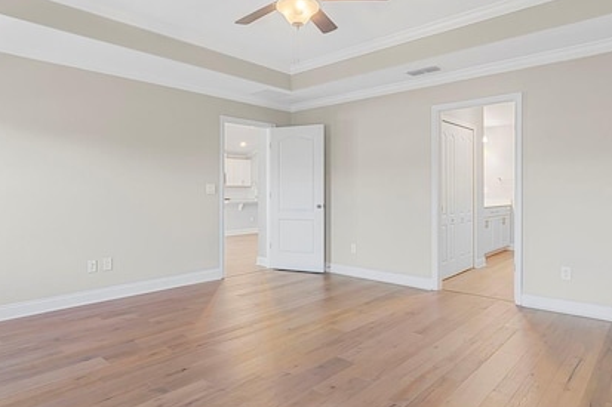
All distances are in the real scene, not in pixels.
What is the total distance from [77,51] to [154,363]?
2.99 metres

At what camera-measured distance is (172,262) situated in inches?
194

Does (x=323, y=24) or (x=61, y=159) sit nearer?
(x=323, y=24)

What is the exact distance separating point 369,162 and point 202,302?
2.80 metres

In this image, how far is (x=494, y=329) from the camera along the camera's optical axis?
3.39 meters

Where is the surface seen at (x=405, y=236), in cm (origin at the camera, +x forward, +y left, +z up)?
(499, -128, -42)

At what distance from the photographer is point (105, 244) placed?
4372 millimetres

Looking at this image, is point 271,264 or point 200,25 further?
point 271,264

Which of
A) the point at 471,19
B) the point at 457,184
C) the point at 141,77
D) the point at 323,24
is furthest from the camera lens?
the point at 457,184

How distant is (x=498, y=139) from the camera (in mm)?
8600

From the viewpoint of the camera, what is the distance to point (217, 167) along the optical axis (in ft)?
17.5

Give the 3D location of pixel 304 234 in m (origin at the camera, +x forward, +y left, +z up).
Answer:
(5.90, 0.01, -0.47)

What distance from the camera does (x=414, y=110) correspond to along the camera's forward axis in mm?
4877

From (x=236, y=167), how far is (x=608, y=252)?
8.98 metres

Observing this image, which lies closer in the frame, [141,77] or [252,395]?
[252,395]

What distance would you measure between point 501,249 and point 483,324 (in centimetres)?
468

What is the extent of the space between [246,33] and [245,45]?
324 millimetres

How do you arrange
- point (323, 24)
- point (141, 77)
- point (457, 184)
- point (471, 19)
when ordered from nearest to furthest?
point (323, 24)
point (471, 19)
point (141, 77)
point (457, 184)

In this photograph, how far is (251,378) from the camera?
255 centimetres

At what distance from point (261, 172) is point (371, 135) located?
2.11 m

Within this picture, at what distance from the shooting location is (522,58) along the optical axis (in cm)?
392

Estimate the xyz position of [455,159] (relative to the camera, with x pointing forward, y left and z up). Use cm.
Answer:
(549, -213, 63)

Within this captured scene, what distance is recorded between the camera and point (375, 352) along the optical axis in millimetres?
2924
